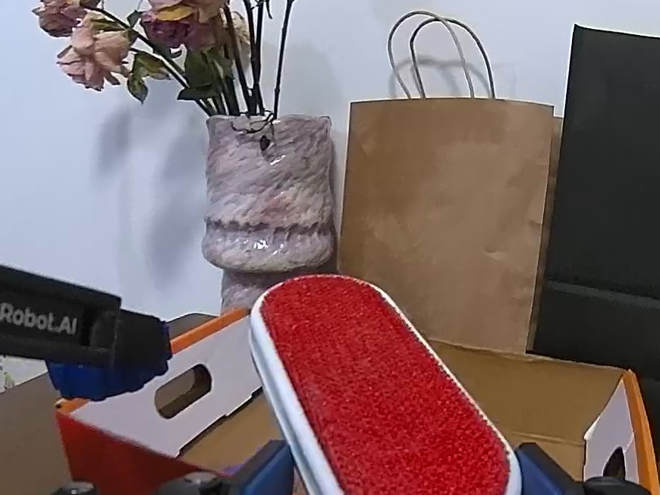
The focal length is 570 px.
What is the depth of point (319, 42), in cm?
55.6
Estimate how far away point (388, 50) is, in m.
0.531
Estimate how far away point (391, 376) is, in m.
0.153
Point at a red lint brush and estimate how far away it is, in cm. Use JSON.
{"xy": [412, 482], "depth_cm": 12.2}
